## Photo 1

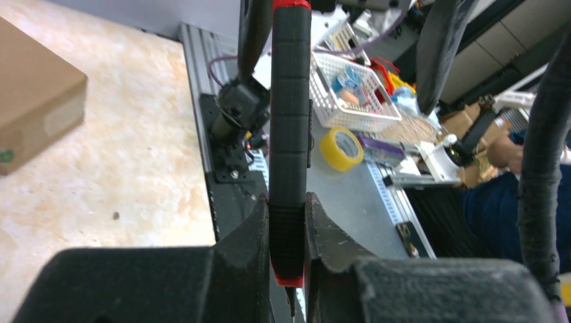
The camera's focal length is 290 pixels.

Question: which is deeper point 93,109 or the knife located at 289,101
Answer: point 93,109

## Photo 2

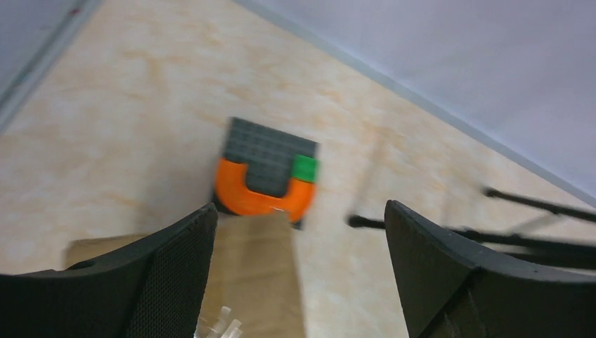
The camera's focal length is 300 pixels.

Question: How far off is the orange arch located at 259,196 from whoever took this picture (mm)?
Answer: 381 mm

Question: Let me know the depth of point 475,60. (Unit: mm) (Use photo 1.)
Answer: 3763 mm

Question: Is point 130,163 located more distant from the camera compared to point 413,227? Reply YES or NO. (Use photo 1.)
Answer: NO

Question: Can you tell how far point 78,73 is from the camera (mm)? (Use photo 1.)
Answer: 352 mm

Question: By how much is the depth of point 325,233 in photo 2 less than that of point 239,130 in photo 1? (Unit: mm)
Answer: 79 mm

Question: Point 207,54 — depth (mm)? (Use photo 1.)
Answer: 664 mm

